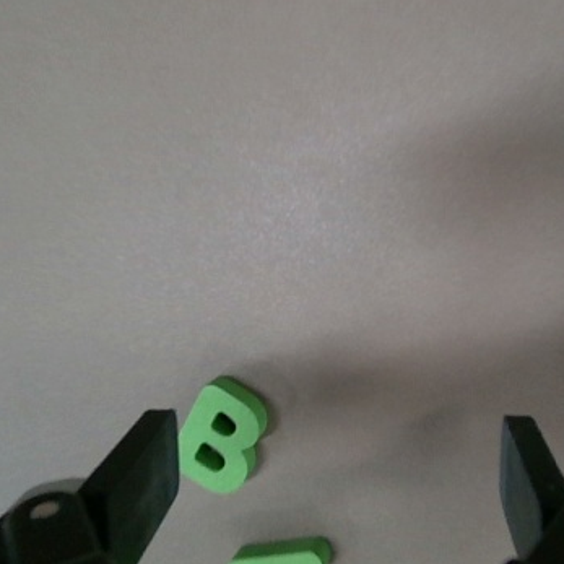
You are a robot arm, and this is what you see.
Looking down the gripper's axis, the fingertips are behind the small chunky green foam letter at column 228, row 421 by 1.4 in.
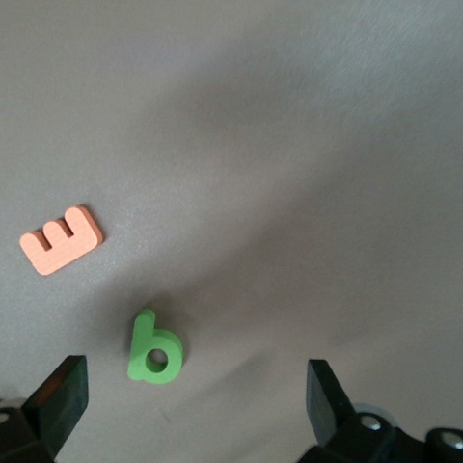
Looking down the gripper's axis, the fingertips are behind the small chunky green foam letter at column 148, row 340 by 0.3 in.
